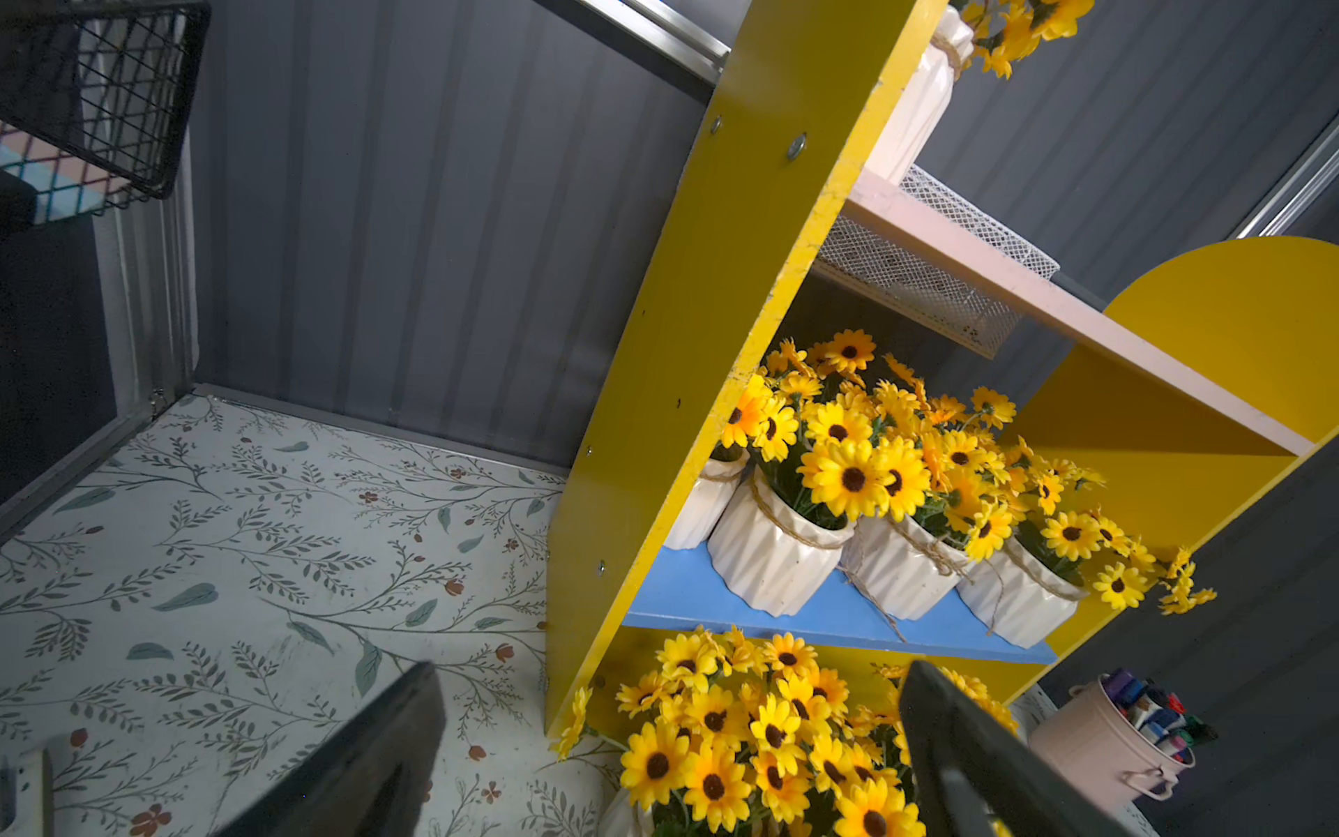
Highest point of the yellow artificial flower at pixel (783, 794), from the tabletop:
15.5 cm
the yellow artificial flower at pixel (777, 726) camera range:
26.7 cm
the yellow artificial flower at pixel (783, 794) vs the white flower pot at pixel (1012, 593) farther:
the white flower pot
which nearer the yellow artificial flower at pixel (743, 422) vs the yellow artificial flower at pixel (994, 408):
the yellow artificial flower at pixel (743, 422)
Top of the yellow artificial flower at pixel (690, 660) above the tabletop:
15.9 cm
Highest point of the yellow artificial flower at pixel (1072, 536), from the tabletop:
27.9 cm
